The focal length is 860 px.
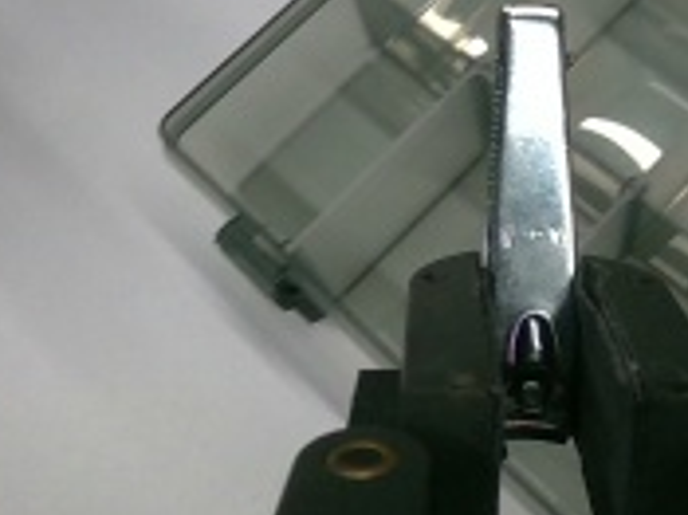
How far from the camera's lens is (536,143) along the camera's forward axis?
9.0cm

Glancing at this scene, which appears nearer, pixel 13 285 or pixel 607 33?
pixel 607 33

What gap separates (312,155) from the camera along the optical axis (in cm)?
25.2

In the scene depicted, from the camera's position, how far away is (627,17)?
241mm

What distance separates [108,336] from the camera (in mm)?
250

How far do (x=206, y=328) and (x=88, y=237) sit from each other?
0.05 m

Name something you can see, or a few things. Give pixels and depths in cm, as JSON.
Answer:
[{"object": "shiny metal nail clipper", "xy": [532, 226], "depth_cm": 8.9}]

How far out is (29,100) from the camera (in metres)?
0.28

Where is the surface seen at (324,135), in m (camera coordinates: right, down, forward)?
(-0.005, -0.035, 0.253)

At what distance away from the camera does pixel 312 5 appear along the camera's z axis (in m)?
0.22

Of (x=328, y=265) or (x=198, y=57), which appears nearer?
(x=328, y=265)

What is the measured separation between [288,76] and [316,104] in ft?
0.06

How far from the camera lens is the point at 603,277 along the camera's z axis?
8.7cm

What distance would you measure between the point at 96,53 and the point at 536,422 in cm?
23.4

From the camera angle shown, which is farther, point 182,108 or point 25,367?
point 25,367

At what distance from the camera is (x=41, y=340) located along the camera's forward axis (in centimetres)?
25.4

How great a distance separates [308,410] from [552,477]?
68mm

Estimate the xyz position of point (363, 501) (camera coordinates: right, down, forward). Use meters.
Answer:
(0.002, 0.018, 0.063)
